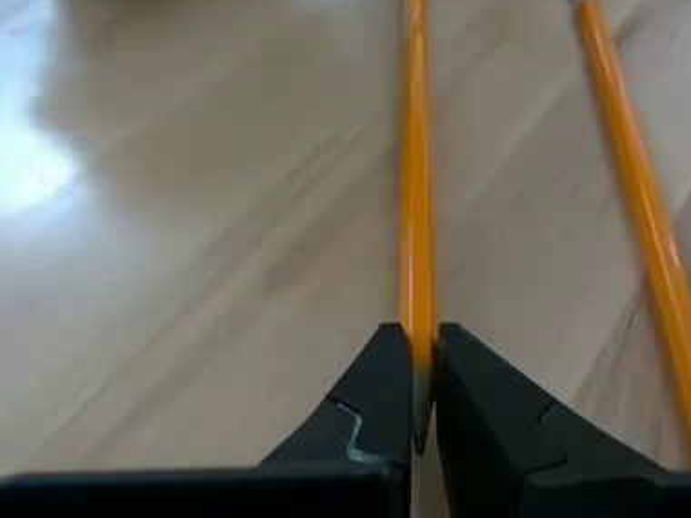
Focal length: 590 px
Quick one: point column 122, row 451 nearer the lens than point column 475, row 260? Yes
For this image, determine the depth of point column 370, row 68. Use inches. Its depth is about 7.4 inches.
Would you say point column 386, row 151 or point column 206, row 77 is farther from the camera? Looks like point column 206, row 77.
How far is point column 386, row 151 away from point column 420, row 75? Use inches. Estimated: 1.2 inches.
how far point column 370, row 68 from point column 122, row 451
Use inches. That's roughly 5.2 inches.
Camera distance of point column 420, row 75? Use inches. Roughly 6.9 inches.
I'm checking: point column 653, row 106 further than 3 inches from the camera? Yes
